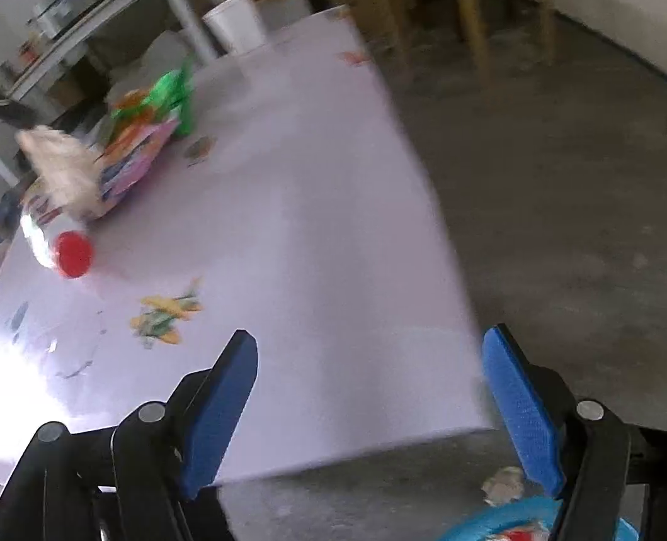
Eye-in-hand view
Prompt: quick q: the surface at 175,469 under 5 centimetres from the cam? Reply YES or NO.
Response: NO

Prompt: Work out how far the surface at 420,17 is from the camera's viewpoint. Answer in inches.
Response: 53.5 inches

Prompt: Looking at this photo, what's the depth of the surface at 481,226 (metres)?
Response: 0.748 metres

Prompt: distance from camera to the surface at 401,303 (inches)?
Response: 7.2 inches

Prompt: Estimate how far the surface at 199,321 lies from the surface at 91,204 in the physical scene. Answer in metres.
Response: 0.216 metres

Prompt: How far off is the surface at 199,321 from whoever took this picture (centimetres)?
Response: 21.5 centimetres

